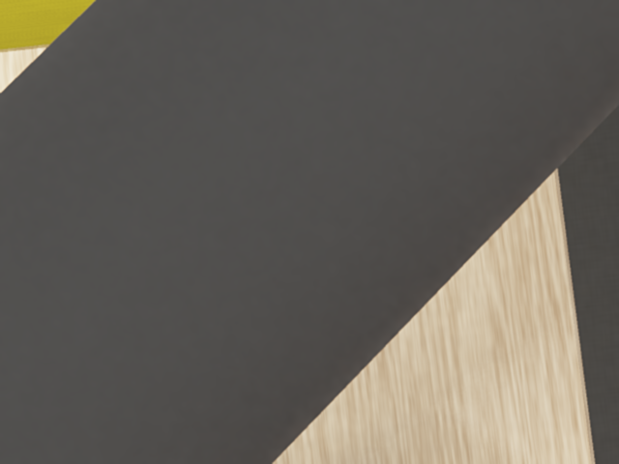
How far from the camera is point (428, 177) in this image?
28.6 centimetres

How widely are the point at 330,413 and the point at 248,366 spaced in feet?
2.337

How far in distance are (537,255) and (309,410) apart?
70.7 cm

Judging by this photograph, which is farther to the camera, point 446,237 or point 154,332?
point 446,237

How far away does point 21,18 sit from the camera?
5.425 feet

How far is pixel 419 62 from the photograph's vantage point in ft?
0.924

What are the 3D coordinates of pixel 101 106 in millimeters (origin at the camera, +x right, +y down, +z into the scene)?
(-31, -19, 281)

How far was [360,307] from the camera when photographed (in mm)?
290

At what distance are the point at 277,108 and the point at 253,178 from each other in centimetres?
1.1

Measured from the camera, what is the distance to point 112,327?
0.272 meters

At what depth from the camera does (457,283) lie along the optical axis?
3.266 ft

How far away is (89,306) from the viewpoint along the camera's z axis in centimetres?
27.2

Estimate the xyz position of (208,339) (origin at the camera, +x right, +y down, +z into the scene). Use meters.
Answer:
(-0.015, 0.016, 0.277)

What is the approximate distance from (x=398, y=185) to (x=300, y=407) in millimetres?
39

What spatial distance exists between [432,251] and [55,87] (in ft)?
0.209

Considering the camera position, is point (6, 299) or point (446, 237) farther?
point (446, 237)

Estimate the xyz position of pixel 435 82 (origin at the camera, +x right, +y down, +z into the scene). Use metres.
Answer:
(0.019, -0.023, 0.283)

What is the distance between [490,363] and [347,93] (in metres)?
0.724

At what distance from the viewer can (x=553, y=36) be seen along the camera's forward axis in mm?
289

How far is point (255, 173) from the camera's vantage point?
0.906ft
